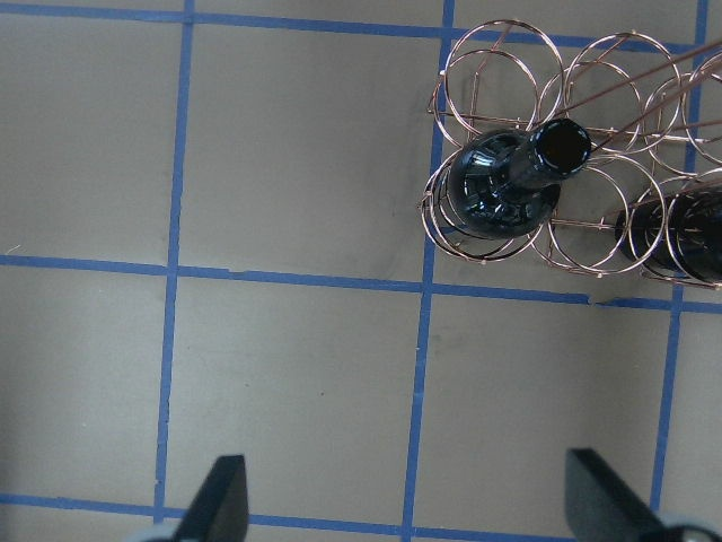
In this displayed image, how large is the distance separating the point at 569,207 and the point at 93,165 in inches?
17.89

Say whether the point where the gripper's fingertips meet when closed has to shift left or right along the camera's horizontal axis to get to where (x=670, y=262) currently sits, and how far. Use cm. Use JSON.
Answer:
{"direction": "right", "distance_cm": 22.3}

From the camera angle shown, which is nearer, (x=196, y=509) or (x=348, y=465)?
(x=196, y=509)

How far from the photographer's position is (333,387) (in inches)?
19.85

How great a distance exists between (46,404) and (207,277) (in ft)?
0.671

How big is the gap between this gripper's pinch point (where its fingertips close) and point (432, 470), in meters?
0.376

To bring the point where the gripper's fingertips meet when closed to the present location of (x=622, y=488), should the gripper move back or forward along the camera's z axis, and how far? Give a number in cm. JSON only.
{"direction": "back", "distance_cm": 3.9}

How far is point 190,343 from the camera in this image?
50.5 centimetres

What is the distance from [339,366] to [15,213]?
1.134 ft

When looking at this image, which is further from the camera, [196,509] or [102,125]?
[102,125]

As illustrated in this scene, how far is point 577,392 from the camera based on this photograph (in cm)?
50.0

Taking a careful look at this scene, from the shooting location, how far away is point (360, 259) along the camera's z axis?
49.8 centimetres

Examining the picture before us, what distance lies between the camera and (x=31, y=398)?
510 mm

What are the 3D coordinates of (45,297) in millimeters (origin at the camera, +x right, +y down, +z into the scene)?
(-313, 29, 505)

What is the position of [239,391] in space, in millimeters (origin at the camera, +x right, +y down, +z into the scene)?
(-124, 120, 506)

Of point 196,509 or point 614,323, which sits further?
point 614,323

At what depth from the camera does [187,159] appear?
496 mm

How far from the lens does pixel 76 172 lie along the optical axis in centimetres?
49.8

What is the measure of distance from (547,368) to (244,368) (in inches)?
11.50

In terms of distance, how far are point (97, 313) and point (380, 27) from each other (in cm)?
38.4

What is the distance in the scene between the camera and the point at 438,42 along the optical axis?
0.487 m

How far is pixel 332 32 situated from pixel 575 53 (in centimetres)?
22.9

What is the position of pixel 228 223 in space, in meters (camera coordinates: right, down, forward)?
(-0.133, -0.043, 0.498)

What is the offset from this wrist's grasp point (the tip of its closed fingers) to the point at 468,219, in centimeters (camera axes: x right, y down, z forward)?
(5.4, -9.1, 17.6)

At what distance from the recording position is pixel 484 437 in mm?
504
